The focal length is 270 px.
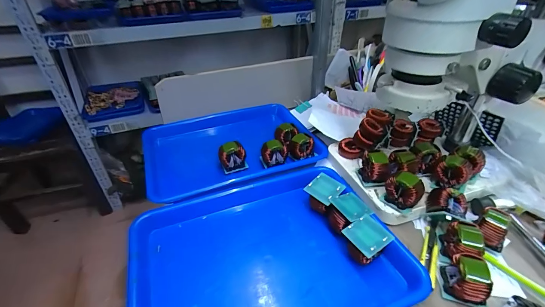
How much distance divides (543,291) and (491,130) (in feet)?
0.939

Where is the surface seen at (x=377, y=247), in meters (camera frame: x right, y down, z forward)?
(0.128, 0.114, 0.334)

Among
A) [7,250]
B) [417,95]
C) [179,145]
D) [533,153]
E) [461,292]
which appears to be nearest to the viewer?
[461,292]

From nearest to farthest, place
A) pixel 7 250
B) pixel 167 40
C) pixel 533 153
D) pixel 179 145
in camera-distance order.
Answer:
pixel 533 153, pixel 179 145, pixel 167 40, pixel 7 250

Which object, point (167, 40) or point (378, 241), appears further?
point (167, 40)

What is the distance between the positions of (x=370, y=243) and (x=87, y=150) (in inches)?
51.61

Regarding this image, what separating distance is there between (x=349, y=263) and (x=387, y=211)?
0.102 metres

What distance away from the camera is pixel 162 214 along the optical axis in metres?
0.410

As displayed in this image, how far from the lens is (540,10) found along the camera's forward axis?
48.8cm

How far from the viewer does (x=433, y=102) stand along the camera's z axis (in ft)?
1.189

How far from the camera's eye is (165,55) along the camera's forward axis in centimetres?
117.0

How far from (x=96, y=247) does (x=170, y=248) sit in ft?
3.955

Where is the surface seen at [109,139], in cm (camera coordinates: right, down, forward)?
(-101.9, -8.7, 170.6)

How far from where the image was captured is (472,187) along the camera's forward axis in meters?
0.444

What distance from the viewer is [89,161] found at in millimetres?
1272

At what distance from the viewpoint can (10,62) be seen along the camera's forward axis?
1304 mm

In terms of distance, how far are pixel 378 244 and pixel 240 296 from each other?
0.588ft

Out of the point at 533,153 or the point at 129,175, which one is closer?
the point at 533,153

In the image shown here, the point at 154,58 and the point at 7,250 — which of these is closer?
the point at 154,58

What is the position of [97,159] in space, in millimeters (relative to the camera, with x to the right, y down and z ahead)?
(-823, 29, 1284)

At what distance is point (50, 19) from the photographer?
1025 mm

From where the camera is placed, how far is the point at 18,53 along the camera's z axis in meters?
1.265

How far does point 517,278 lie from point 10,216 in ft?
6.087
